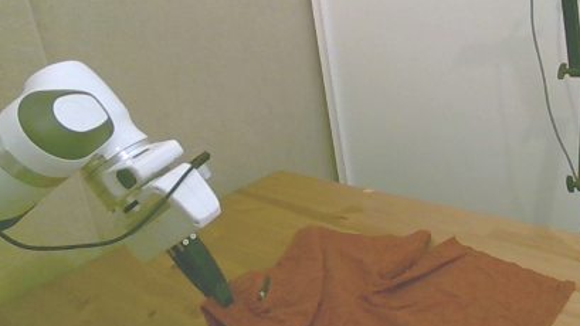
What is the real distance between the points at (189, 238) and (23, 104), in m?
0.238
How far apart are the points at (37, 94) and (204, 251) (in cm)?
26.3
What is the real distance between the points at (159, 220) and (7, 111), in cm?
20.1
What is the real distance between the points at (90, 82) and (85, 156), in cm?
11.2
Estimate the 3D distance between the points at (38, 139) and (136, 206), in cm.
15.0
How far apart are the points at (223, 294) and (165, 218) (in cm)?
12.3
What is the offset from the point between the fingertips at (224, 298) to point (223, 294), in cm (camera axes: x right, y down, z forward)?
0.0, -0.8, -0.8
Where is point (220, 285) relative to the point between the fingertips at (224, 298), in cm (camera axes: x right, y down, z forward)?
-0.3, -1.9, -0.8
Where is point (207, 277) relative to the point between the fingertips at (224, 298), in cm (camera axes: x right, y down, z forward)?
-1.6, -3.2, -1.8
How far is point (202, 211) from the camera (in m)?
0.624
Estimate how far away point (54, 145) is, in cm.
56.2
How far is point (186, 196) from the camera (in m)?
0.622
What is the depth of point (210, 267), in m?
0.693
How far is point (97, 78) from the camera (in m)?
0.682
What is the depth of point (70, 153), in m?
0.574
